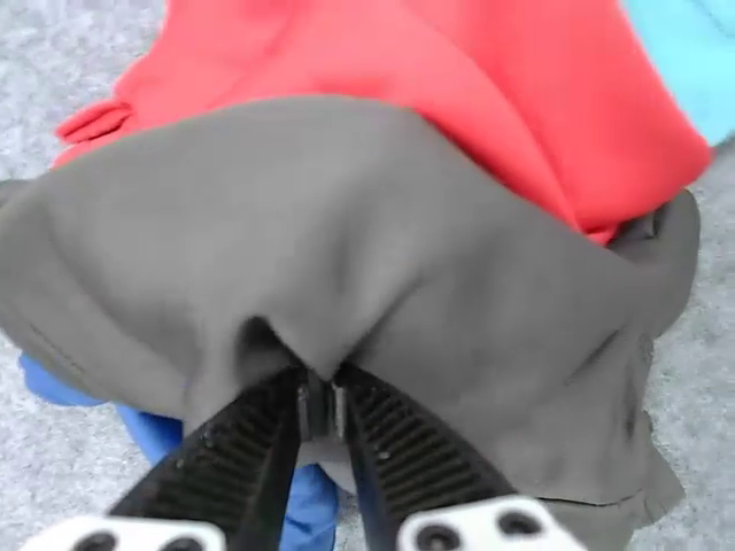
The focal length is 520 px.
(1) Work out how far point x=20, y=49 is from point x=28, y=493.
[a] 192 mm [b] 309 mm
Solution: a
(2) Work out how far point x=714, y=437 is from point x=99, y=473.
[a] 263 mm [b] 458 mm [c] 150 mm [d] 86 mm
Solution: a
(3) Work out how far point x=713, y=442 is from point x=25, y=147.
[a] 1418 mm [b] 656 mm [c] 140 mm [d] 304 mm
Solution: d
